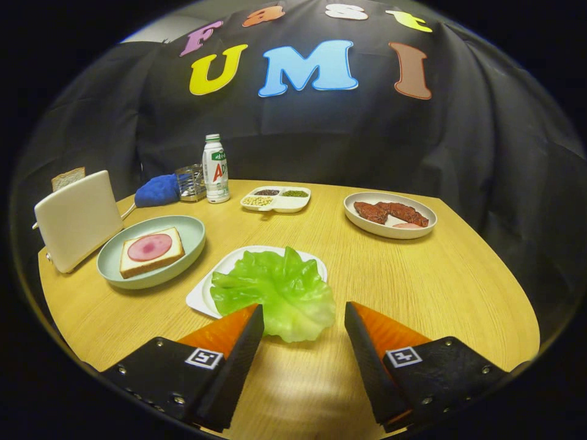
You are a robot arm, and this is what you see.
How far off is pixel (450, 196) from whoever took this picture, in m? A rough figure will do. Format: JSON Answer: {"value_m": 0.51}
how much deeper in the frame is pixel (280, 102) than pixel (302, 349)
Answer in m. A rough figure will do. Format: JSON Answer: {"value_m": 0.46}
Pixel (245, 233) vs pixel (228, 335): how much deeper into the scene is the first, in m? A rough figure will do. Format: JSON Answer: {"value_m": 0.25}
Compute the depth of pixel (426, 230) in camera coordinates. Answer in m. A rough figure will do. Format: JSON Answer: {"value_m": 0.28}
Range to pixel (337, 370), in m? A rough figure will do. Format: JSON Answer: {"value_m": 0.11}
How far does pixel (280, 102) sit from pixel (302, 349), in m? A rough figure will do. Format: JSON Answer: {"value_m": 0.76}
